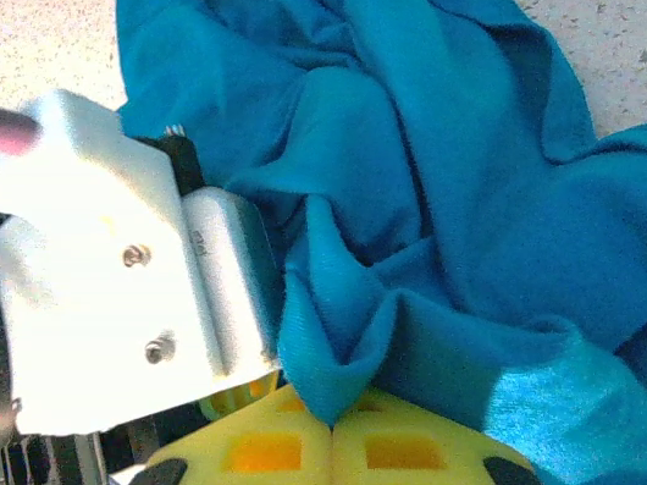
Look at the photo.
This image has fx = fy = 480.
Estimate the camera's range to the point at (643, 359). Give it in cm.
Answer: 14.9 cm
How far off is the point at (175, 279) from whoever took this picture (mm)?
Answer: 94 mm
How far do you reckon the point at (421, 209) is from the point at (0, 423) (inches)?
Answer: 5.4 in
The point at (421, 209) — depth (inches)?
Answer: 6.4 in
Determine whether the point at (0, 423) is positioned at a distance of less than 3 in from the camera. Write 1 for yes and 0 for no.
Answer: 0
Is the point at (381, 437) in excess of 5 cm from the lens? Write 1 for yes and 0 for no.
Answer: 1
